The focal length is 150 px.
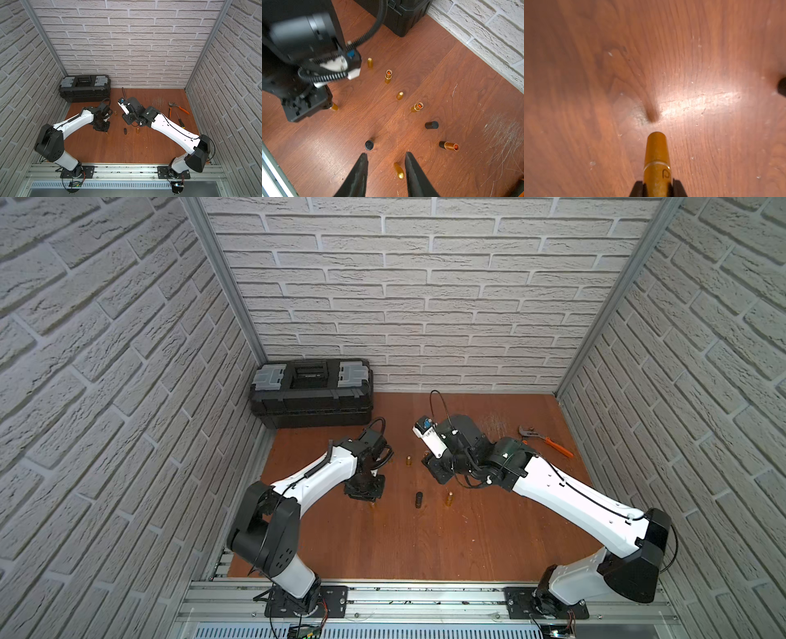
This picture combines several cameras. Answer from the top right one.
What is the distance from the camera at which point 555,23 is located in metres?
0.12

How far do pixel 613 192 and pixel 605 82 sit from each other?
134mm

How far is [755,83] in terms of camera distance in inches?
5.79

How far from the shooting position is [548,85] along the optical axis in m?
0.14

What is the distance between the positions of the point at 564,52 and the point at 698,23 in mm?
112

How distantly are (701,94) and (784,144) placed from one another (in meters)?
0.13

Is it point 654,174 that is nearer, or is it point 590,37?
point 654,174

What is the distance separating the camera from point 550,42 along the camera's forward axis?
0.399 ft

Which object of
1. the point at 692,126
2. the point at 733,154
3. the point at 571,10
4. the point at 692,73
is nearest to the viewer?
the point at 571,10

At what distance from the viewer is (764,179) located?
20.2 centimetres

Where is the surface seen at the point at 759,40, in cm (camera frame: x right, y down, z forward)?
(9.3, -4.8, 13.2)

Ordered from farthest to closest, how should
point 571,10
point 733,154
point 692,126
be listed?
point 733,154 > point 692,126 > point 571,10

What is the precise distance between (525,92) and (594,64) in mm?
66

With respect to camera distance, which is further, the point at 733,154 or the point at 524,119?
the point at 733,154

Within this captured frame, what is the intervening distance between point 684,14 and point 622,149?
0.14 m

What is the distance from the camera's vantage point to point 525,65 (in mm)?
127

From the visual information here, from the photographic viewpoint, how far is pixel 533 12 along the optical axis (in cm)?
11.4

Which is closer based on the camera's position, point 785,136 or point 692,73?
point 692,73

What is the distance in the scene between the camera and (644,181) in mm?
88

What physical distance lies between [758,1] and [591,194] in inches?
10.01

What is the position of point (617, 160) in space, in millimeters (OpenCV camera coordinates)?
(-42, 66, 171)

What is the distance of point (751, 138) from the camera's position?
0.17 metres

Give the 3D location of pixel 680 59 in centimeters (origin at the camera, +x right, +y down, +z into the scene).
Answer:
(2.2, -3.2, 13.3)
